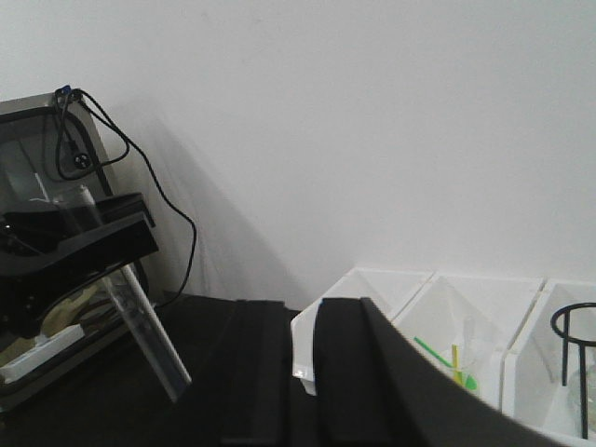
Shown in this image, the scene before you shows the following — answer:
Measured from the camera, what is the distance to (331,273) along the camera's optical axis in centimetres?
90.3

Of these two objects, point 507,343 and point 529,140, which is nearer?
point 507,343

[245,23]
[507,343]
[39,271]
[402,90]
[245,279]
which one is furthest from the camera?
[245,279]

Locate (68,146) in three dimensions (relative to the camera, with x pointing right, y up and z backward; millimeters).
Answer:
(-459, 129, -912)

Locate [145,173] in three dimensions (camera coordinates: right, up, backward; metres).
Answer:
(-0.397, 0.098, -1.180)

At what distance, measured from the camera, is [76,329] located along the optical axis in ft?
3.366

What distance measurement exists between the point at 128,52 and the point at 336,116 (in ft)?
1.871

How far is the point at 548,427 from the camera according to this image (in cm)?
52.4

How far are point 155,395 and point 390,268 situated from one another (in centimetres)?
49.3

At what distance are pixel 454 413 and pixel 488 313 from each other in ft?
2.270

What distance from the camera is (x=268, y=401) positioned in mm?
75

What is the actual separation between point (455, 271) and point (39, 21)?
4.091ft

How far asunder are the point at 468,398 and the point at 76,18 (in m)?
1.302

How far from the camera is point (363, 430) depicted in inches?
2.80

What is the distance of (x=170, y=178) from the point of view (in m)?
1.131

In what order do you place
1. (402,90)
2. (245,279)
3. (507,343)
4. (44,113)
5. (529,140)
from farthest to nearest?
(245,279)
(44,113)
(402,90)
(529,140)
(507,343)

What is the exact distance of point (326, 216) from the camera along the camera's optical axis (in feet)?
2.804

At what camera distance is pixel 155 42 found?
3.175ft

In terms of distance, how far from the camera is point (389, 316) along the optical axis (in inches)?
25.87

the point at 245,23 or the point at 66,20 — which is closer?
the point at 245,23

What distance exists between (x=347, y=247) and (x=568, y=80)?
0.441 m

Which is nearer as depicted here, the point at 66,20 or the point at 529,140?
the point at 529,140

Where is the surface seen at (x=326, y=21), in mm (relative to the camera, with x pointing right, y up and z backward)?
(40, 292, -705)
